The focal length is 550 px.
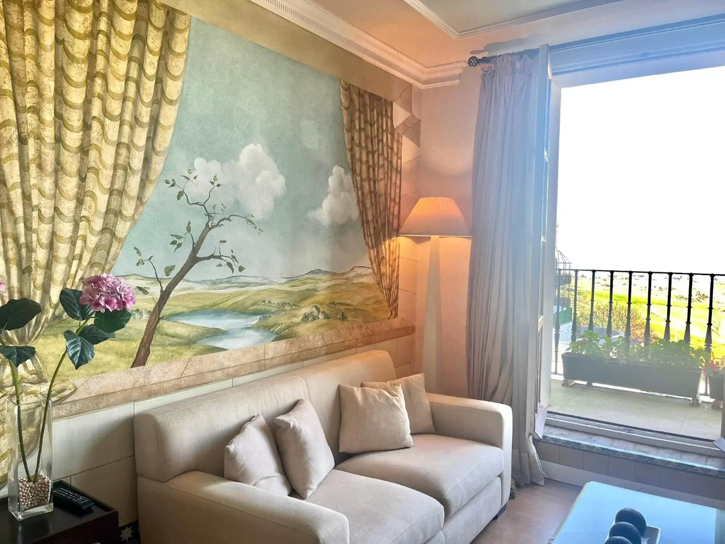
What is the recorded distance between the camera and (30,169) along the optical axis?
197cm

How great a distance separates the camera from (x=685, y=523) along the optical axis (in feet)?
7.78

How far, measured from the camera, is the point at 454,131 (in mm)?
4160

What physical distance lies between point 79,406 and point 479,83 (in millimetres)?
3325

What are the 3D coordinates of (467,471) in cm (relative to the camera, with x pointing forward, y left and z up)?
(278, -53, -100)

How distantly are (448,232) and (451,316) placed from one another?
2.68 feet

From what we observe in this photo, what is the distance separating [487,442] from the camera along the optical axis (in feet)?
10.4

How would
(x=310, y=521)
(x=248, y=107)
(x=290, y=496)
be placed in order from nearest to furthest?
(x=310, y=521) → (x=290, y=496) → (x=248, y=107)

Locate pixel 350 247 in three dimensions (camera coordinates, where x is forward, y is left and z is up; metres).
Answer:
(3.60, 0.08, 0.16)

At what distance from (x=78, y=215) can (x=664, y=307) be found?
391cm

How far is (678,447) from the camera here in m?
3.63

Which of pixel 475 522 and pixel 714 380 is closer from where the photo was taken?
pixel 475 522

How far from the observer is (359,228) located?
12.1 feet

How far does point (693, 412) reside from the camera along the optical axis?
392 centimetres

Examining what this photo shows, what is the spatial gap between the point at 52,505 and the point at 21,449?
243 millimetres

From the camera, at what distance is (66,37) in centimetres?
205

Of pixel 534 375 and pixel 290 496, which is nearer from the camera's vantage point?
pixel 290 496

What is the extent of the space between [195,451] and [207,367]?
48cm

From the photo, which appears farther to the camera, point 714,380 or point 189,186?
point 714,380

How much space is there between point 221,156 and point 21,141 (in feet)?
3.02

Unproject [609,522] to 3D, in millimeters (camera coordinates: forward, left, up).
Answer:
(2359, -1055, -1068)

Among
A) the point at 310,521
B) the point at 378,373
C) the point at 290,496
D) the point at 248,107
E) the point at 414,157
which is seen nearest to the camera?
the point at 310,521

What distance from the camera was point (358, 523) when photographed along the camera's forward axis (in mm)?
2152
